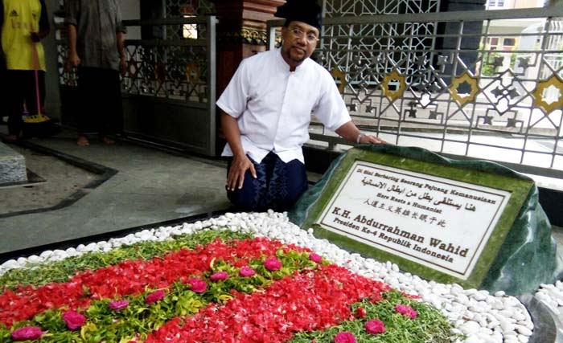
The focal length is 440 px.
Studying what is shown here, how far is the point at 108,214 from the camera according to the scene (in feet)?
9.18

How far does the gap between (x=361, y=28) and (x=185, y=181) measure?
94.0 inches

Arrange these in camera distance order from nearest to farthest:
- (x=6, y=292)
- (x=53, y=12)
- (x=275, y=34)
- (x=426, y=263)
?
(x=6, y=292) < (x=426, y=263) < (x=275, y=34) < (x=53, y=12)

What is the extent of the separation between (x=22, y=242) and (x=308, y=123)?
5.88 ft

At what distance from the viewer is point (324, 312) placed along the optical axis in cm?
157

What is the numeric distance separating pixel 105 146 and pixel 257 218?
2.91 metres

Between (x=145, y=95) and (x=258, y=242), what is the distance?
11.8ft

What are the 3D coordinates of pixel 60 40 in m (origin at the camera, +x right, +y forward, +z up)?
(-2.95, 5.84, 1.75)

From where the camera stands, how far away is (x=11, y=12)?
4258mm

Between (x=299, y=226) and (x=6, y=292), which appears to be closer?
(x=6, y=292)

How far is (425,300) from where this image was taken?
1765 millimetres

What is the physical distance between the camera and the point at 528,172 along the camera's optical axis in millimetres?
2996

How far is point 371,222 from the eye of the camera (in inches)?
91.3

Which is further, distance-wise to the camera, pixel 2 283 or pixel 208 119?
pixel 208 119

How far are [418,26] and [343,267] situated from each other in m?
7.38

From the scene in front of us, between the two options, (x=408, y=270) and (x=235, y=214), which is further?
(x=235, y=214)

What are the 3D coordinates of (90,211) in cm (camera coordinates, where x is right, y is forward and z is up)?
(-124, 284, -26)

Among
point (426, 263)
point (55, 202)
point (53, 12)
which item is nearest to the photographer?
point (426, 263)

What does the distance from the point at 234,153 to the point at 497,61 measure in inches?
77.6

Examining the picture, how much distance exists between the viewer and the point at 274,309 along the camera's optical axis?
5.16 feet

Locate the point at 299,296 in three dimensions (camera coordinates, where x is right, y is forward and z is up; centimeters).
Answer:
(7, 167, -48)

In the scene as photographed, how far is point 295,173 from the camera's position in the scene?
112 inches

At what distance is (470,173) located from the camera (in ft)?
7.32
